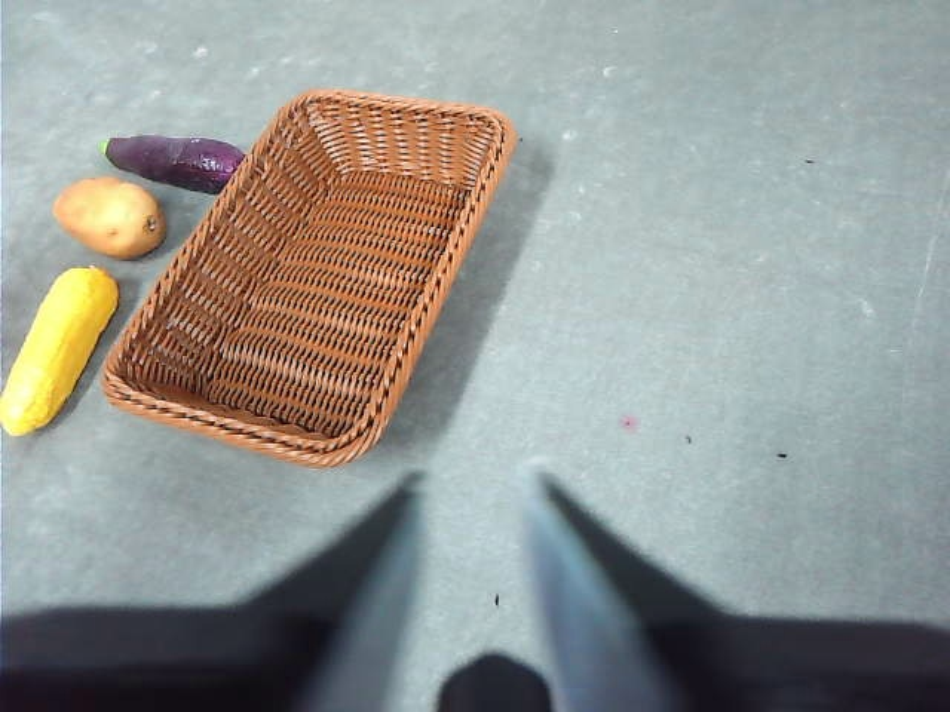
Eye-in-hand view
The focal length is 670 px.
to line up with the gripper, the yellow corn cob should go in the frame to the right.
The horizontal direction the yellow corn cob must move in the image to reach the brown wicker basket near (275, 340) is right.
